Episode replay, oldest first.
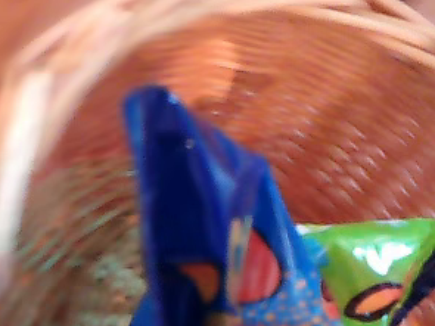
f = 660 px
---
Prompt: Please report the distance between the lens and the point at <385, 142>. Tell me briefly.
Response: Estimated at 22.9 cm.

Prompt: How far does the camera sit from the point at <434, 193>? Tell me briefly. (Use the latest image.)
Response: Somewhere near 22.3 cm.

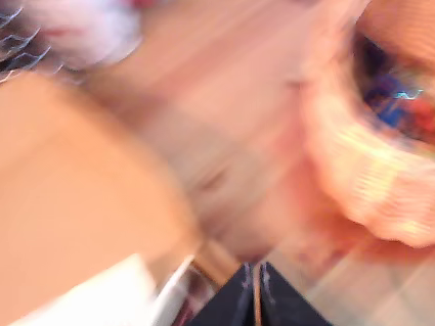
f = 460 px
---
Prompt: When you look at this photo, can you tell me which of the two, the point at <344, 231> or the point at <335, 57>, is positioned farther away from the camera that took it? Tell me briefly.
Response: The point at <344, 231>.

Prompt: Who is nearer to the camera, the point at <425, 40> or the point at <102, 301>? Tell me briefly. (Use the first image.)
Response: Pretty sure it's the point at <425, 40>.

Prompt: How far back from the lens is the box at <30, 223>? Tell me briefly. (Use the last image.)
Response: The box at <30, 223> sits about 39.0 cm away.

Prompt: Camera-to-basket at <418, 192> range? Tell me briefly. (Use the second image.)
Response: The basket at <418, 192> sits about 31.0 cm away.

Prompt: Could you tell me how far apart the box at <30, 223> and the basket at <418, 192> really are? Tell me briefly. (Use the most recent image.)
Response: ~30.3 cm

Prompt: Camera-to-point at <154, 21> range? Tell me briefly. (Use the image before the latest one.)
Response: Looks like 19.3 cm.

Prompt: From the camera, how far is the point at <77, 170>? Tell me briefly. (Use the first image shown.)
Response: The camera is 23.2 cm from the point at <77, 170>.

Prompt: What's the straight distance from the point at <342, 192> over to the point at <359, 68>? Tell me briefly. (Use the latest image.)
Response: Roughly 12.7 cm in a straight line.

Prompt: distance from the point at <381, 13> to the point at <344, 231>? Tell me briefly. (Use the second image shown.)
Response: About 19.8 cm.

